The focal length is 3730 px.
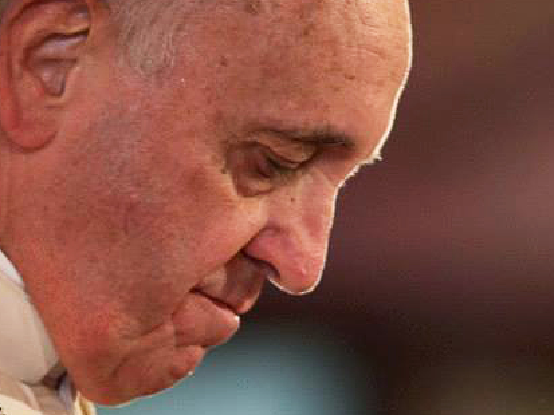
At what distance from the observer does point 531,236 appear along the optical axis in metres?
13.2

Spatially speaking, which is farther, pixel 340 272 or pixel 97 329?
pixel 340 272

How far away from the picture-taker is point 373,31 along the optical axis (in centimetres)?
448

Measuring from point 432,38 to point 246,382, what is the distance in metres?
1.40

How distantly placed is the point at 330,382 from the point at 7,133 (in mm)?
8483

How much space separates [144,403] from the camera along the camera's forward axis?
12.7 metres

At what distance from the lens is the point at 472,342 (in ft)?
42.6

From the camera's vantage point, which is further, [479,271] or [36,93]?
[479,271]

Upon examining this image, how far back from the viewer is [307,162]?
178 inches

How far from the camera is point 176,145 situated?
4.39 meters

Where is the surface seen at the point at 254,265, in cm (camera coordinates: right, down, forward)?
(-3, 7, 455)

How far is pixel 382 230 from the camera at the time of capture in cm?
1291

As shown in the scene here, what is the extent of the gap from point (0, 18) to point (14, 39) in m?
0.09

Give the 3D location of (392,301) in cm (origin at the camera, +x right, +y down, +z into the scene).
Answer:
(40, 33, 1291)

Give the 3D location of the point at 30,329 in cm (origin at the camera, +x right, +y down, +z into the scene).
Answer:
(-30, 15, 455)

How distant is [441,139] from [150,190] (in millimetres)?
8575

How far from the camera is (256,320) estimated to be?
12631 mm

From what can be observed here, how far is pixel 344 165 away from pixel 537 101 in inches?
339

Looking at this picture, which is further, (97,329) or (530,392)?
(530,392)

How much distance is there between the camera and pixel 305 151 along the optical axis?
14.7 feet

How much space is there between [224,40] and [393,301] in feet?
28.0
